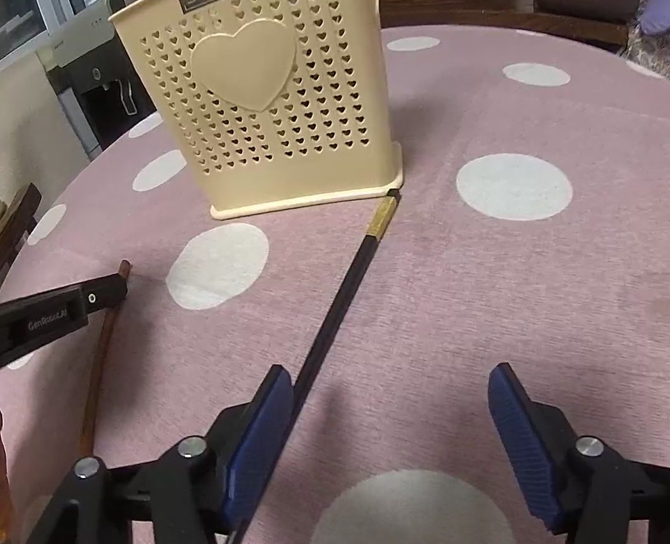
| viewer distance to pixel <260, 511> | 5in. |
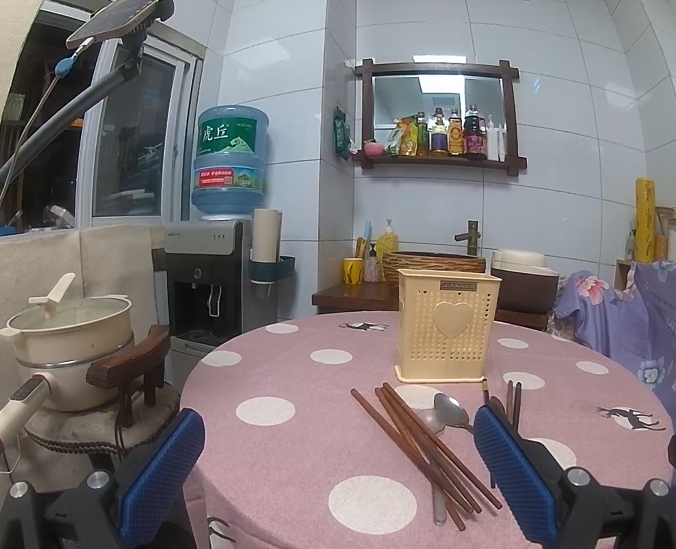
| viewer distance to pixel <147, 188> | 42in. |
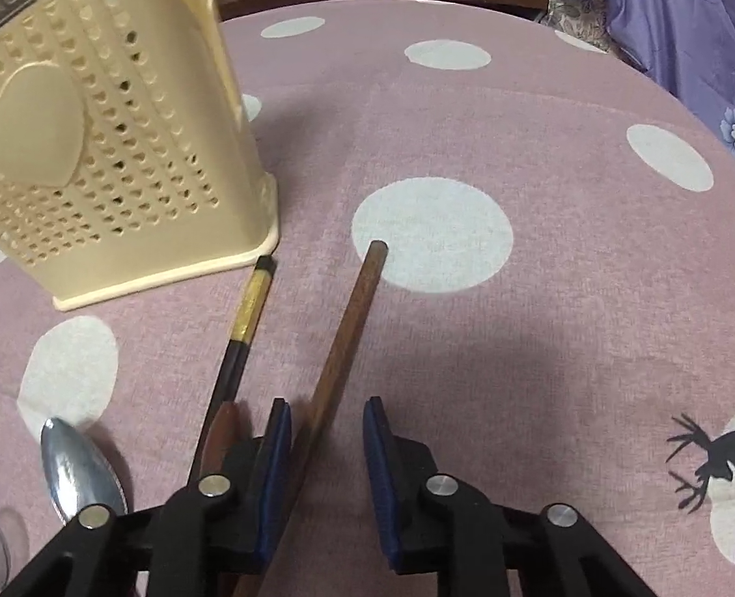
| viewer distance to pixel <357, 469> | 5in. |
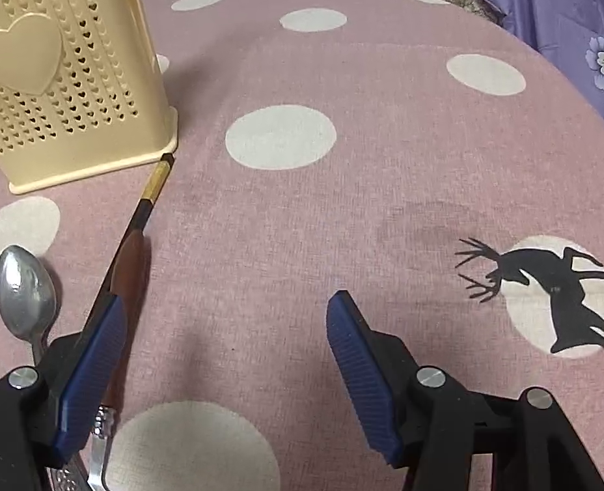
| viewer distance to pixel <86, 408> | 3in. |
